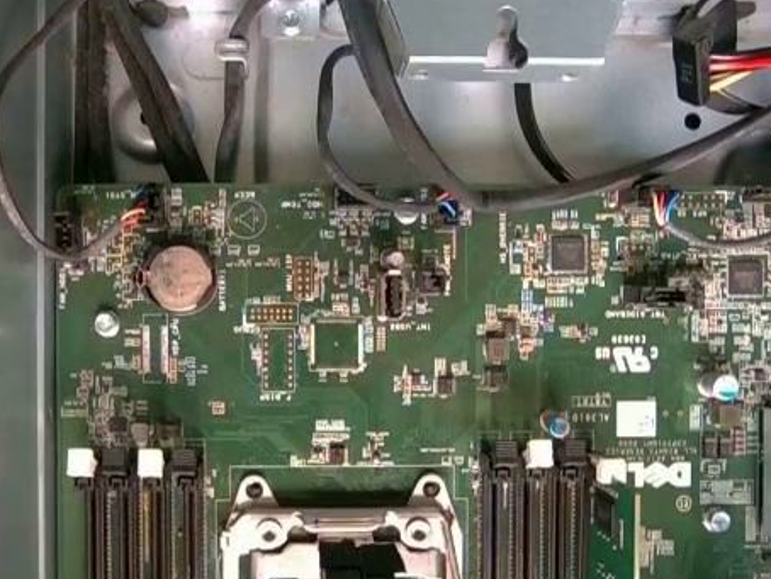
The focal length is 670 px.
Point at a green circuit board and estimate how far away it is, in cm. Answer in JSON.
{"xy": [362, 352], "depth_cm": 21.3}
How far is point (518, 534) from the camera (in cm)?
21.1
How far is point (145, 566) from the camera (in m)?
0.210
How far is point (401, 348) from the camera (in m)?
0.213
